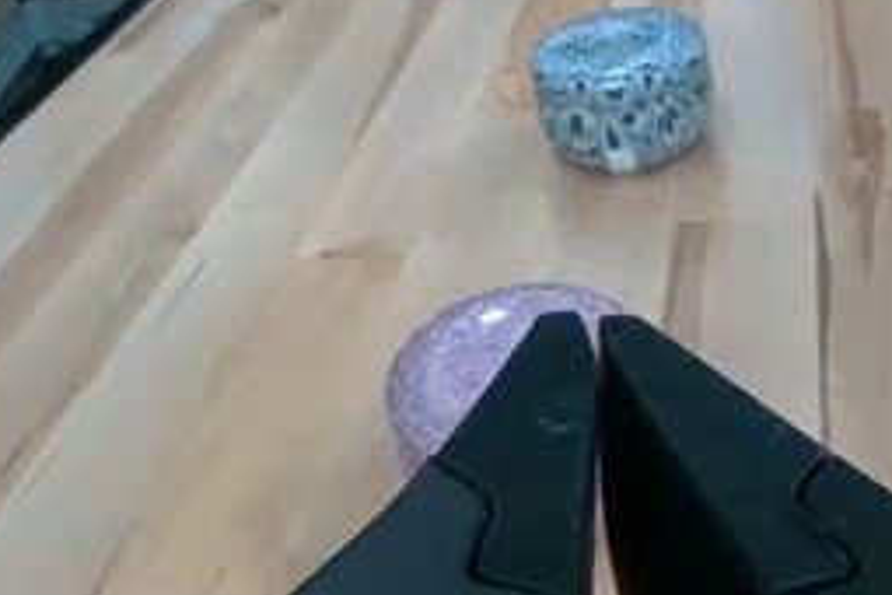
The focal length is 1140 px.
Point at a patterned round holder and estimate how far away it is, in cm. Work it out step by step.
Position in the image: (624, 64)
Edge pixels: (536, 92), (711, 92)
Size in the image = 711 − 536 = 175 px
Real size ≈ 5.9 cm
Distance = focal length × real size ÷ size in the image = 1140 × 5.9 ÷ 175 = 38.4 cm
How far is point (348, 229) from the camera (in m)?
0.40
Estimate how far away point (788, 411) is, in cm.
28.9
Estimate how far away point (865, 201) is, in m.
0.35
